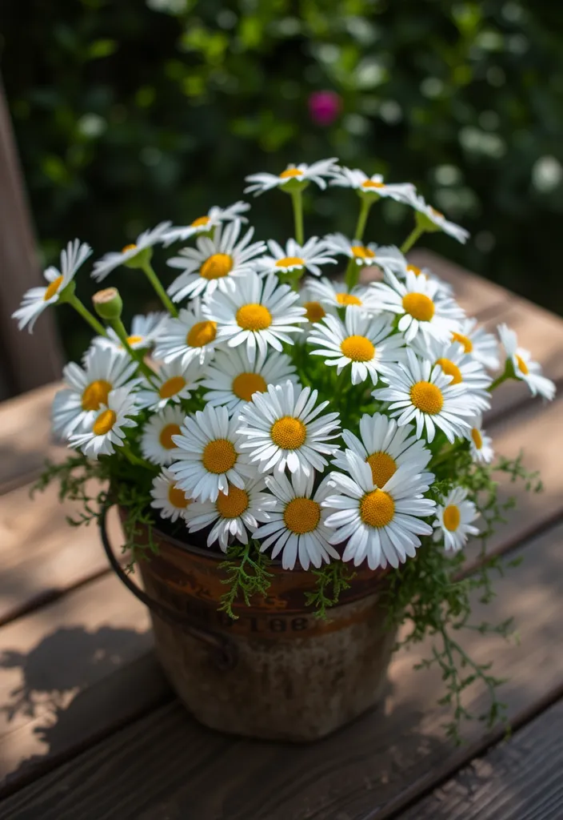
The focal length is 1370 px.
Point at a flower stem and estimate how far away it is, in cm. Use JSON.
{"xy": [160, 288], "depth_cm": 71.7}
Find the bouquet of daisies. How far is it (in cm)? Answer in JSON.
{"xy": [288, 393], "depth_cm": 62.4}
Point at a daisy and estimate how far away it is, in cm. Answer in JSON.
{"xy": [378, 514], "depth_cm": 61.5}
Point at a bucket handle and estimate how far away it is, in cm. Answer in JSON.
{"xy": [169, 615], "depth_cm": 69.8}
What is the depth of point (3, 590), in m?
0.82
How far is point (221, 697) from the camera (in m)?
0.72
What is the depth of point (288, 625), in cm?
67.5
